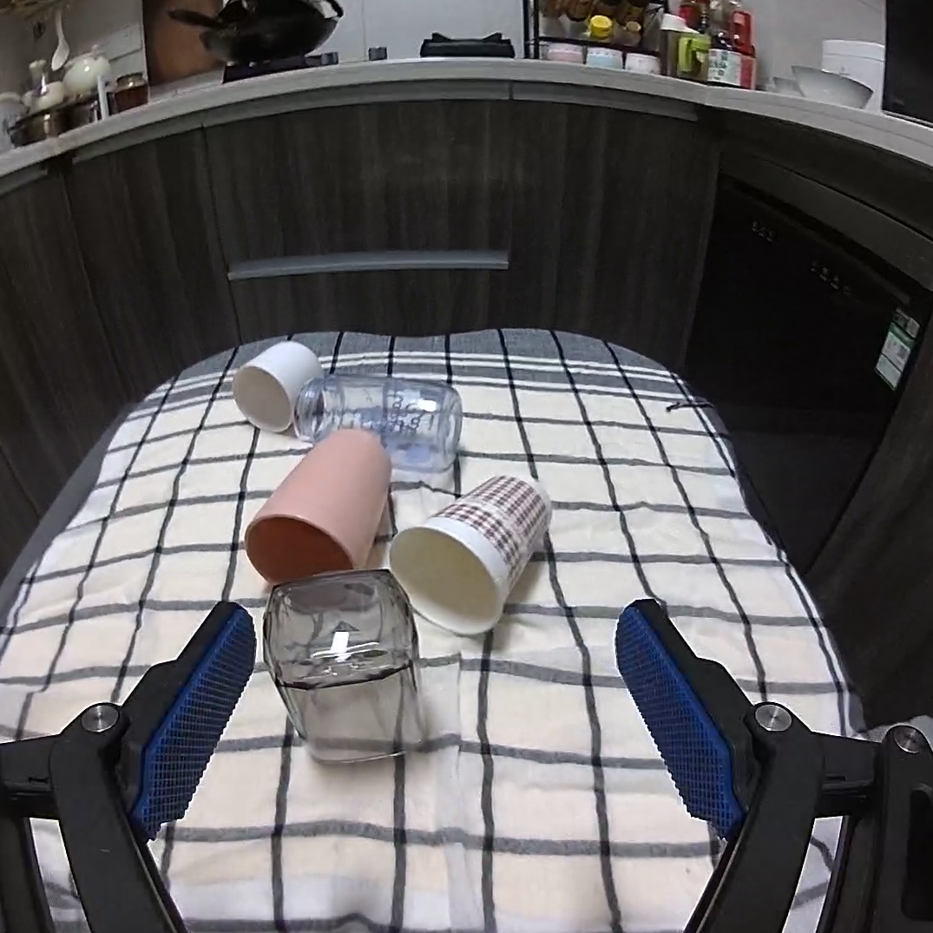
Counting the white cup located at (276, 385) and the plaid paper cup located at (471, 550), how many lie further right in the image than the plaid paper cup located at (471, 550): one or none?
none
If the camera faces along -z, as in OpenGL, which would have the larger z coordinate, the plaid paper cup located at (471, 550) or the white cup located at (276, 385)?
the plaid paper cup
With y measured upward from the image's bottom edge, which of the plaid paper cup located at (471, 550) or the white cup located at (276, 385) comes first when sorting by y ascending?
the plaid paper cup
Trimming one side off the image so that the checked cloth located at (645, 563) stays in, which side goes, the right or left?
left
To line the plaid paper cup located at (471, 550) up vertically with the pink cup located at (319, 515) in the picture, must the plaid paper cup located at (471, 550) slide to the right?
no
